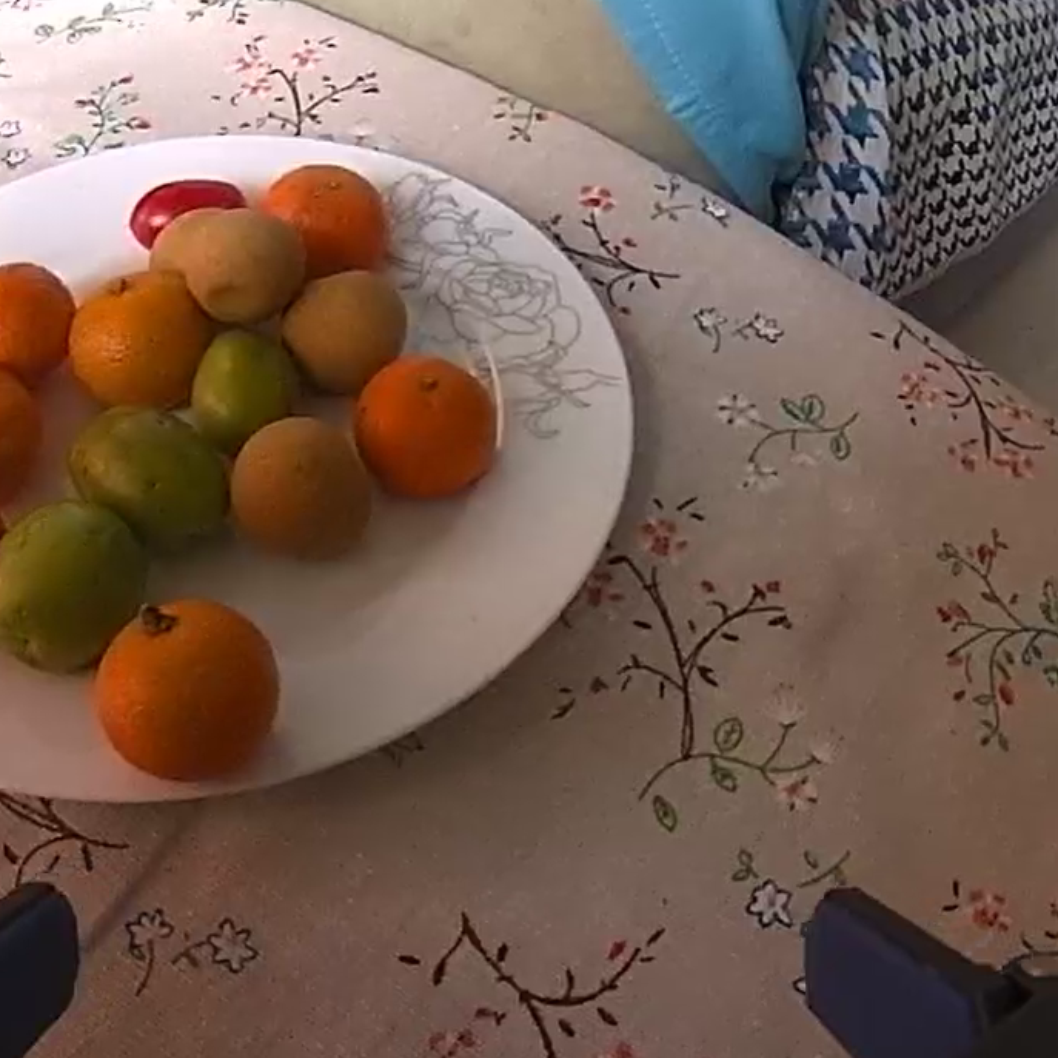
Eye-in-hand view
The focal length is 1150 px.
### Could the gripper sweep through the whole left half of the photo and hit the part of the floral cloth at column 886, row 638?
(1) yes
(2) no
(2)

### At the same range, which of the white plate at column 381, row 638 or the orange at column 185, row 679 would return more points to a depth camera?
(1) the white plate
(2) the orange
(1)

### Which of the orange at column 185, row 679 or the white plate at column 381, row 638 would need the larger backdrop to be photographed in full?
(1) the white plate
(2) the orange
(1)

